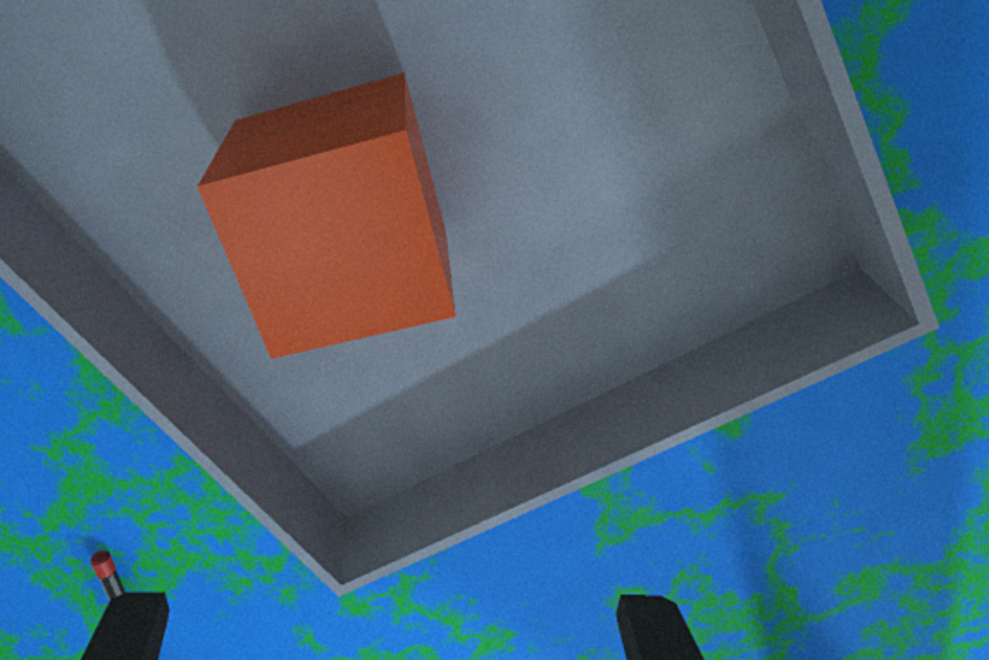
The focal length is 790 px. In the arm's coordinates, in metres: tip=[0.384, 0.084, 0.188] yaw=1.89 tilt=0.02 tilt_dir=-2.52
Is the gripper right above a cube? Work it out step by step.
Cube: at (331, 217)
Where the gripper would land: (395, 210)
Error right in the picture ≈ -0.018 m
Error up in the picture ≈ -0.003 m
Picture right, in the arm's axes = (cos(yaw), sin(yaw)) = (cos(1.89), sin(1.89)) = (-0.314, 0.949)
Picture up, in the arm's axes = (-sin(yaw), cos(yaw)) = (-0.949, -0.314)
Move = error right × picture right + error up × picture up = -0.018 × (-0.314, 0.949) + (-0.003) × (-0.949, -0.314) = (0.008, -0.016) m
Target = tip + move = (0.384, 0.084) + (0.008, -0.016) = (0.392, 0.068) m
Distance to move = √(0.008² + (-0.016)²) = 0.018 m
Lined up (within 0.02 m)? 0.018 < 0.02, so yes
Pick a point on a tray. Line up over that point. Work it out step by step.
Tray: at (550, 109)
Where the gripper would land: (395, 210)
Error right in the picture ≈ 0.050 m
Error up in the picture ≈ 0.010 m
Picture right, in the arm's axes = (cos(yaw), sin(yaw)) = (cos(1.89), sin(1.89)) = (-0.314, 0.949)
Picture up, in the arm's axes = (-sin(yaw), cos(yaw)) = (-0.949, -0.314)
Move = error right × picture right + error up × picture up = 0.050 × (-0.314, 0.949) + 0.010 × (-0.949, -0.314) = (-0.025, 0.044) m
Target = tip + move = (0.384, 0.084) + (-0.025, 0.044) = (0.359, 0.128) m
Distance to move = √((-0.025)² + 0.044²) = 0.051 m
Lined up before the move (within 0.02 m)? 0.051 ≥ 0.02, so no
